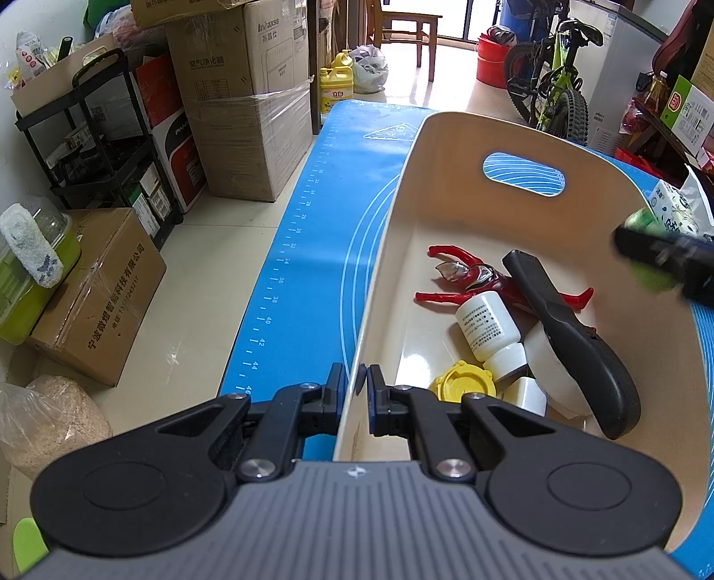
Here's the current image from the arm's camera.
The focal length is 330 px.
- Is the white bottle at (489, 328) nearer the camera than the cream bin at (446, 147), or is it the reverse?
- The white bottle
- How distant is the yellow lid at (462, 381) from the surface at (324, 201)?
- 23.1 cm
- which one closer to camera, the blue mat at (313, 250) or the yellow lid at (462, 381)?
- The yellow lid
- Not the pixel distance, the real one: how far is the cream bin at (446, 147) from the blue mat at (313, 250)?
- 15.2 cm
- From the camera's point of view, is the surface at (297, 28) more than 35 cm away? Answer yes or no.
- Yes
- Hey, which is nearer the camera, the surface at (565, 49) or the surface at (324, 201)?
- The surface at (324, 201)
